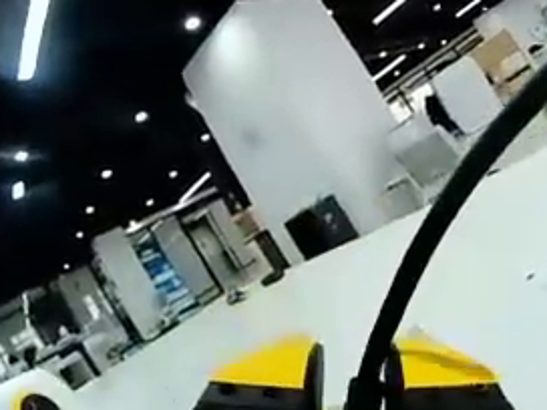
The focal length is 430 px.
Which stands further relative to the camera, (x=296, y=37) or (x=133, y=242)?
(x=133, y=242)

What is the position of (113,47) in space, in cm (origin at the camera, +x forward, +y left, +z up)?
(319.7, 137.7, 123.9)

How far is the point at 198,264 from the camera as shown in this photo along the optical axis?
5549 mm

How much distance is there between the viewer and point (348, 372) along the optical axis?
17.48 inches

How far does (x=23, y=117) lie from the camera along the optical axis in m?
3.334

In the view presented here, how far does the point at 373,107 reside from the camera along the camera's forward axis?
3319mm

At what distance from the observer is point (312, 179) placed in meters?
3.006

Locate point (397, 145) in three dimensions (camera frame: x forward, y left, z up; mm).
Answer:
(2549, -767, 363)

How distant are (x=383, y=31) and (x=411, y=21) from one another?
14.84 inches

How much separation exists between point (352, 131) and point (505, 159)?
126.1cm

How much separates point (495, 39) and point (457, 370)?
302.0 cm

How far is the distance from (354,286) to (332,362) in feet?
1.018

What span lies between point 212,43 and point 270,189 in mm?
1259

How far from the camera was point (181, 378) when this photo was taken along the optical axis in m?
0.844

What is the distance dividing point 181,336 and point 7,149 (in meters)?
3.191

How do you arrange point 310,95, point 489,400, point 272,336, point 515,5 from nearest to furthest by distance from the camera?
point 489,400, point 272,336, point 310,95, point 515,5

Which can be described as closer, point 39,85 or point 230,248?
point 39,85

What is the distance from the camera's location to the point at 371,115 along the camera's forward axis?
3271 millimetres

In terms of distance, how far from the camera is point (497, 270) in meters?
0.438

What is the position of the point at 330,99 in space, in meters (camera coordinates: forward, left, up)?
(3.085, -0.422, 0.785)

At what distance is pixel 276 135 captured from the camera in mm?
3093

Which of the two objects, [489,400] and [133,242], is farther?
[133,242]

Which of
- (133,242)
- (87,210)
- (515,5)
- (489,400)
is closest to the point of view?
(489,400)
